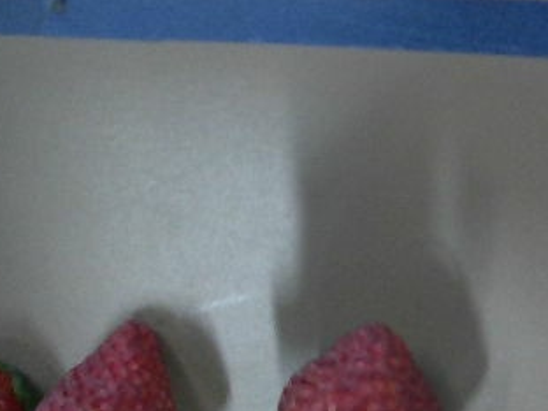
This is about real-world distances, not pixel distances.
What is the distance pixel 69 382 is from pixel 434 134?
89 mm

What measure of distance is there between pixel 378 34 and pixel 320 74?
0.53 inches

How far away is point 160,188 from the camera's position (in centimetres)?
17.0

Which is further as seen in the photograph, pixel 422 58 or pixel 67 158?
pixel 67 158

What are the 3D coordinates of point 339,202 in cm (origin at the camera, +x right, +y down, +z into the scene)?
(1.3, -0.1, 16.0)

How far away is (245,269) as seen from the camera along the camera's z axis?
0.170m

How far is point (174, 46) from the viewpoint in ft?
0.527

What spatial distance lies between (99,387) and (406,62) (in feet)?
0.290

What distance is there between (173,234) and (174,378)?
34 mm

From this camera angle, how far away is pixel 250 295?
172 millimetres

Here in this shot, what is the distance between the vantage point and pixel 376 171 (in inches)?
6.15

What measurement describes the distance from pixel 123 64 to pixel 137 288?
0.049 metres

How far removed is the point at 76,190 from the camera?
6.94 inches

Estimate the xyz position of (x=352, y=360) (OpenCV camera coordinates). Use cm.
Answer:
(1.5, 3.0, 15.7)

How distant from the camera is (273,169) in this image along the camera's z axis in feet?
0.532

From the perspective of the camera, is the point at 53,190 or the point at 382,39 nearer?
the point at 382,39

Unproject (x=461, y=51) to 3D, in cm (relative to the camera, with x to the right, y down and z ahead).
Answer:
(3.4, -2.8, 14.5)

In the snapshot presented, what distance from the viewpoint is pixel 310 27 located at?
5.98 inches

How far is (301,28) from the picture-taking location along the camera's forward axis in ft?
0.500

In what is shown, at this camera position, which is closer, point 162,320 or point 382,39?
point 382,39
